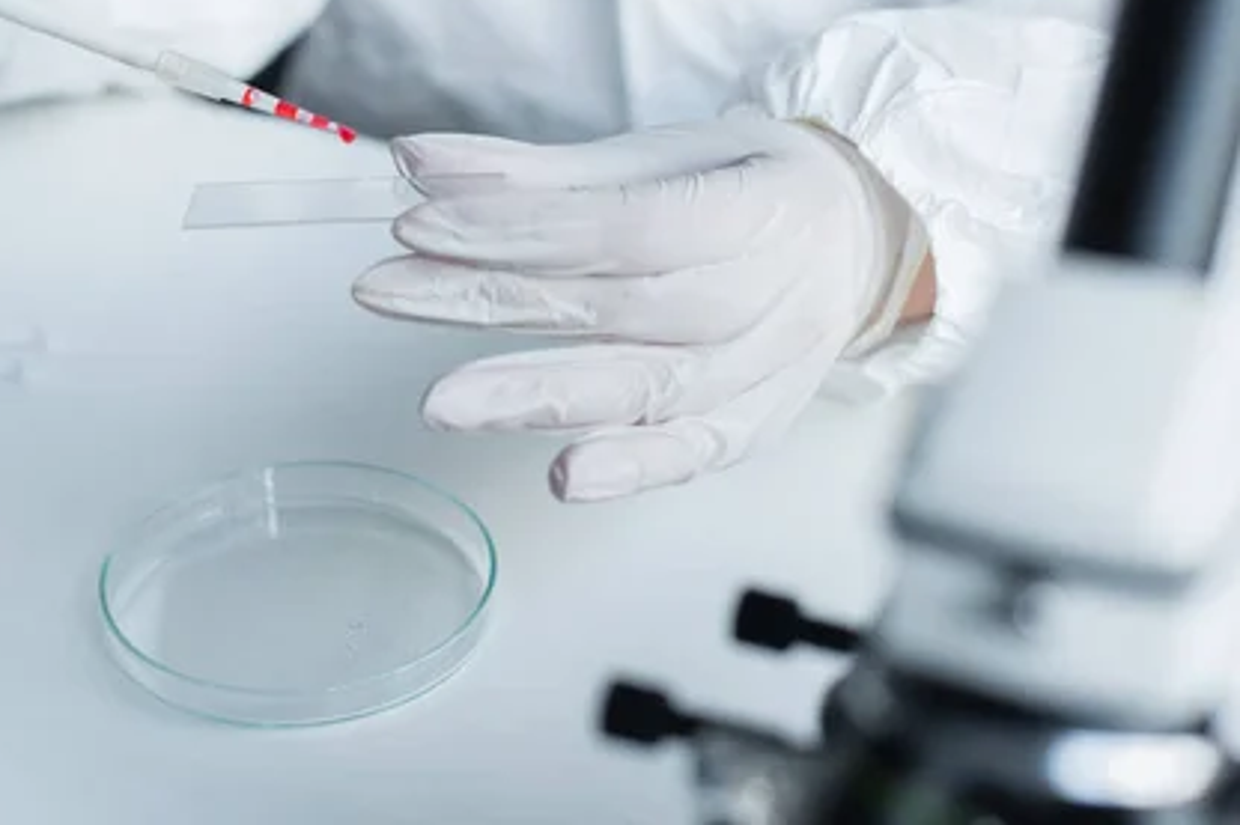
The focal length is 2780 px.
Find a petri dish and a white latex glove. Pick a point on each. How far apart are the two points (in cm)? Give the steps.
Petri dish: pixel (299, 594), depth ≈ 68.8 cm
White latex glove: pixel (648, 290), depth ≈ 68.6 cm
Offset across the image ≈ 11.4 cm
Depth offset = 68.8 - 68.6 = 0.2 cm
Total distance = √(offset across the image² + depth offset²) = √(11.4² + 0.2²) = 11.4 cm
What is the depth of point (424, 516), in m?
0.699
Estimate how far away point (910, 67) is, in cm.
73.6
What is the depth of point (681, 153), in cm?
72.0
